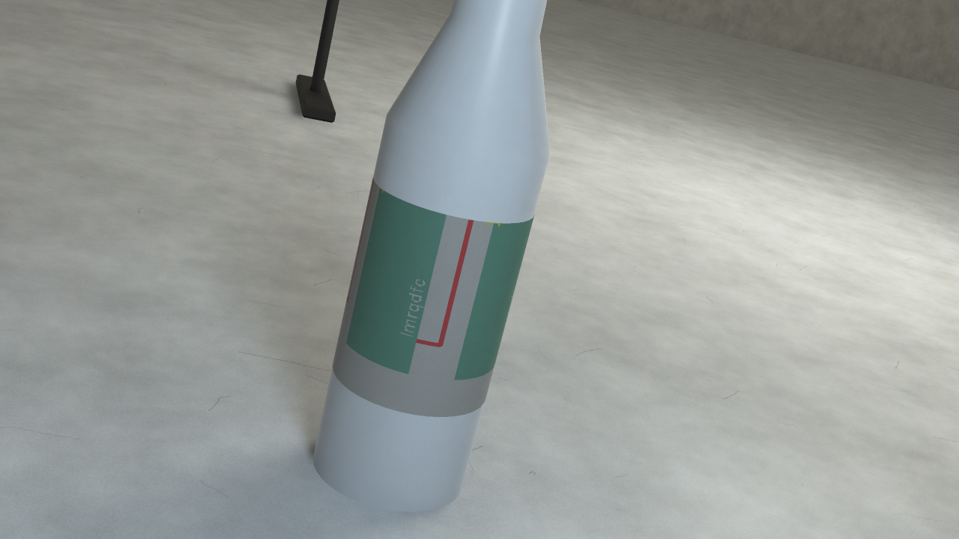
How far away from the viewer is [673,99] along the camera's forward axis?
184.6 centimetres

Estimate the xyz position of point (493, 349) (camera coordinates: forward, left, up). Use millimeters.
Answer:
(399, -5, -29)

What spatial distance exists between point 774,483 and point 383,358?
0.713ft

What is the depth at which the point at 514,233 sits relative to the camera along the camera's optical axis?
0.38 m

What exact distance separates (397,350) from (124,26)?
0.99m

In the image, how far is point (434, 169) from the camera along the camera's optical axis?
364mm

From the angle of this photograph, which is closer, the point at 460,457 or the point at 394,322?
the point at 394,322

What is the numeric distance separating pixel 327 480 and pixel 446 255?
103 mm

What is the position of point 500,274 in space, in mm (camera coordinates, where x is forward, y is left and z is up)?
(383, -7, -2)

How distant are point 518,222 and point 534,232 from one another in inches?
17.41

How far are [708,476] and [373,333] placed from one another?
0.19 meters

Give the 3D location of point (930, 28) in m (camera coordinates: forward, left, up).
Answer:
(4.558, -1.888, 1.009)

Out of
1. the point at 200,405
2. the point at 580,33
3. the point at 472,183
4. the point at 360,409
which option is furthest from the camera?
the point at 580,33

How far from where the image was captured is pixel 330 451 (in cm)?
40.7

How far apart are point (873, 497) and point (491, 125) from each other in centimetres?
28.4

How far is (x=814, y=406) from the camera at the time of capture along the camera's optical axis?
612 mm

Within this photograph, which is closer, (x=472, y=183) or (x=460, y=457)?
(x=472, y=183)

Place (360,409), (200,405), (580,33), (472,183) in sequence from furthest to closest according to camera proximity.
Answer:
(580,33) > (200,405) > (360,409) > (472,183)

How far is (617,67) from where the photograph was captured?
214.7cm

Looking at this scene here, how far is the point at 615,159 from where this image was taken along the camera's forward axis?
1186mm

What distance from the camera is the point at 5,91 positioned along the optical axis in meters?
0.84

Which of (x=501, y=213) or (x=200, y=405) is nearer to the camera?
(x=501, y=213)

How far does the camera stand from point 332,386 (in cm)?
40.8
